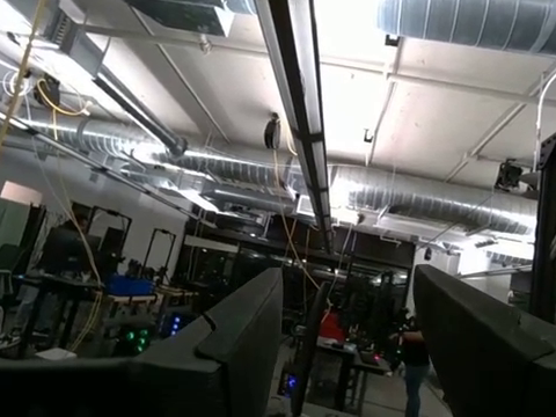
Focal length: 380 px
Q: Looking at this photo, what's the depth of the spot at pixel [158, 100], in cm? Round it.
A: 443 cm
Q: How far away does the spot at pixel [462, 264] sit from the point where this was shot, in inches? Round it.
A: 210 in
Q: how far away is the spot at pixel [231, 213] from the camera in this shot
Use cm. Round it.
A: 613 cm
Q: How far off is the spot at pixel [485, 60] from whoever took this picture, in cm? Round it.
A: 256 cm
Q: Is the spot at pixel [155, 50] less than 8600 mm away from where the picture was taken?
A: yep
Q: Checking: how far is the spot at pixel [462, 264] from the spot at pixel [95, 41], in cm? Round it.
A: 528 cm
